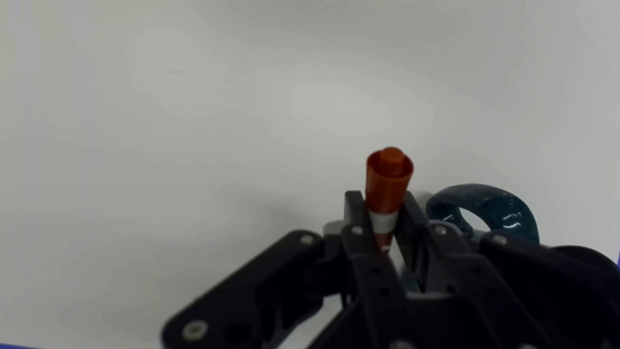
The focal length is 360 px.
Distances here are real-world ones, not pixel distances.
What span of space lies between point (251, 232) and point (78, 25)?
0.16 meters

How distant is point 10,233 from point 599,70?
0.44 meters

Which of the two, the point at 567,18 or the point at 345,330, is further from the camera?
the point at 567,18

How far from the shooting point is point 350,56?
25.0cm

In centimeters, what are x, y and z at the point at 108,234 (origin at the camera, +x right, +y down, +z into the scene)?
(-12.3, 3.6, 21.5)

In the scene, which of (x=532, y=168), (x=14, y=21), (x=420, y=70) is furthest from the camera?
(x=532, y=168)

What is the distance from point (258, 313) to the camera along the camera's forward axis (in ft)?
0.30

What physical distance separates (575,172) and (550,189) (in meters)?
0.03

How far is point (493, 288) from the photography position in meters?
0.09

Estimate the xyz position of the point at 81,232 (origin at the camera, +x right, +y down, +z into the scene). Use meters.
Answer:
(-0.137, 0.034, 0.212)

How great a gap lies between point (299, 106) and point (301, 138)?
0.070 feet

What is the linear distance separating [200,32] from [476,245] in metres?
0.20

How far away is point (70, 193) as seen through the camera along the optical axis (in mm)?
210

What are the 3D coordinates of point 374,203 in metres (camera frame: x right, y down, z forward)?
(0.026, 0.011, 0.147)

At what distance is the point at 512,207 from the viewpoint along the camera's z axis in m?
0.20

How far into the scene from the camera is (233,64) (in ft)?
0.76

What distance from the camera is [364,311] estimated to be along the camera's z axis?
0.08 m

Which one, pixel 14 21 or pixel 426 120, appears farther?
pixel 426 120

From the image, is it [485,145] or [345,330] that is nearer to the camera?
[345,330]

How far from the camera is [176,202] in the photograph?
224mm

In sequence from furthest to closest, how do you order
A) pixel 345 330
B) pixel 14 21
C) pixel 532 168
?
pixel 532 168 > pixel 14 21 > pixel 345 330

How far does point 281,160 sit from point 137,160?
89 mm

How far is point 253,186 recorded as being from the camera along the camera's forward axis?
0.771ft
